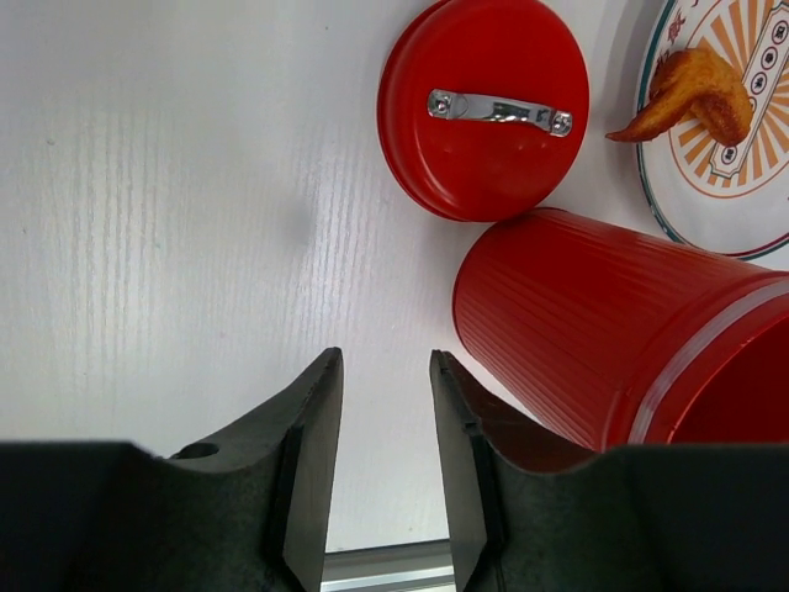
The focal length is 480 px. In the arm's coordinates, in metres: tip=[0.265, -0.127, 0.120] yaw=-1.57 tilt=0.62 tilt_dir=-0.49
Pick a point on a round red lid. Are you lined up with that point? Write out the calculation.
Round red lid: pixel (508, 49)
Where the gripper would land if lowered vertically: (324, 270)
Gap right in the picture: about 0.084 m
Gap up in the picture: about 0.106 m
Picture right, in the arm's axes = (cos(yaw), sin(yaw)) = (cos(-1.57), sin(-1.57)) = (0.001, -1.000)
Picture up, in the arm's axes = (-sin(yaw), cos(yaw)) = (1.000, 0.001)
Move = gap right * picture right + gap up * picture up = 0.084 * (0.001, -1.000) + 0.106 * (1.000, 0.001) = (0.106, -0.084) m
New position = tip + move = (0.265, -0.127) + (0.106, -0.084) = (0.371, -0.211) m
Distance to move = sqrt(0.106^2 + (-0.084)^2) = 0.135 m
Lined up (within 0.02 m)? 0.135 >= 0.02, so no
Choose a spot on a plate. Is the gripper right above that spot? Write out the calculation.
Plate: pixel (719, 197)
Where the gripper would land if lowered vertically: (324, 270)
Gap right in the picture: about 0.257 m
Gap up in the picture: about 0.033 m
Picture right, in the arm's axes = (cos(yaw), sin(yaw)) = (cos(-1.57), sin(-1.57)) = (0.001, -1.000)
Picture up, in the arm's axes = (-sin(yaw), cos(yaw)) = (1.000, 0.001)
Move = gap right * picture right + gap up * picture up = 0.257 * (0.001, -1.000) + 0.033 * (1.000, 0.001) = (0.033, -0.257) m
New position = tip + move = (0.265, -0.127) + (0.033, -0.257) = (0.298, -0.384) m
Distance to move = sqrt(0.033^2 + (-0.257)^2) = 0.259 m
Lined up (within 0.02 m)? 0.259 >= 0.02, so no
